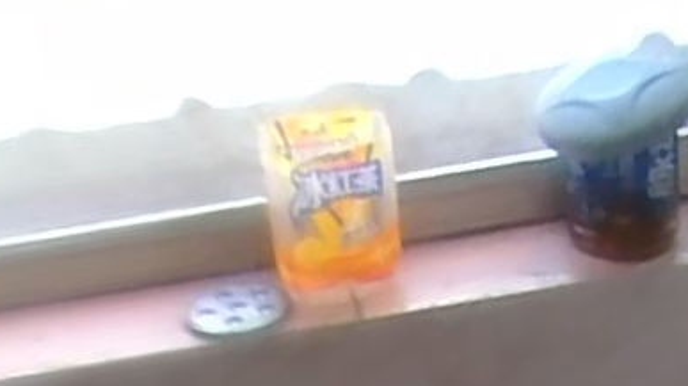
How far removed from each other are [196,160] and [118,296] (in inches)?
6.06

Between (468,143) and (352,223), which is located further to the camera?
(468,143)

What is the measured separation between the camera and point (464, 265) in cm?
89.8

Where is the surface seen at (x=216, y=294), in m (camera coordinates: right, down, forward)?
(-0.099, 0.078, 0.837)

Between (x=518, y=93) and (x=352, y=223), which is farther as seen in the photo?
(x=518, y=93)

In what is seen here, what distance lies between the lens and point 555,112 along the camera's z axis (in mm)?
839

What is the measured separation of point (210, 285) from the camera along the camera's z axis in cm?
85.9

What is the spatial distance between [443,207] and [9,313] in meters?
0.36

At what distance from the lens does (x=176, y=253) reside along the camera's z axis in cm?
86.6

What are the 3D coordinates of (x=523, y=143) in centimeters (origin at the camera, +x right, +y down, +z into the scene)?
(15.5, -4.3, 95.2)

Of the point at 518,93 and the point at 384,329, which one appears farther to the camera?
the point at 518,93

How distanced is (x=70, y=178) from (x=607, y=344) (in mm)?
460

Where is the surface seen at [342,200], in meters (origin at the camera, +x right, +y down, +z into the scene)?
(-0.001, 0.005, 0.815)

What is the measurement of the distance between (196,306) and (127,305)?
0.09m

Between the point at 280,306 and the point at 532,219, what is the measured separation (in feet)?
0.84

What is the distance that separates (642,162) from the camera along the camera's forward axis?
0.82m

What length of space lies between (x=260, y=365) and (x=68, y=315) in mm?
161

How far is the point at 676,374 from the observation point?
33.98 inches

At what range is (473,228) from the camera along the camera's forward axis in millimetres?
935

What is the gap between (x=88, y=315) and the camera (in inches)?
34.52

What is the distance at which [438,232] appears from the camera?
3.027 feet
